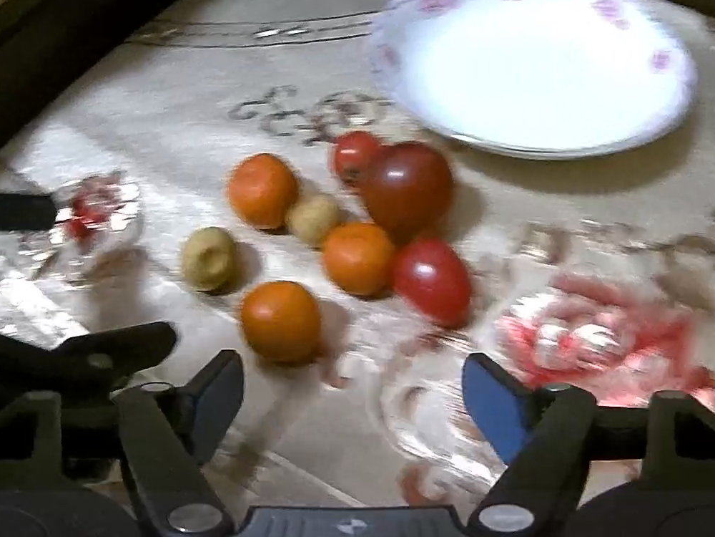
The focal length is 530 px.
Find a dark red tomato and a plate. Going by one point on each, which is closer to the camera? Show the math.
Dark red tomato: pixel (432, 280), depth ≈ 19.8 cm
Plate: pixel (513, 60), depth ≈ 29.2 cm
Comparison: 19.8 < 29.2
Closer to the camera: dark red tomato
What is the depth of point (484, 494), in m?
0.16
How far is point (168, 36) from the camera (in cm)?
37.2
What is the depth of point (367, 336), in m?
0.21
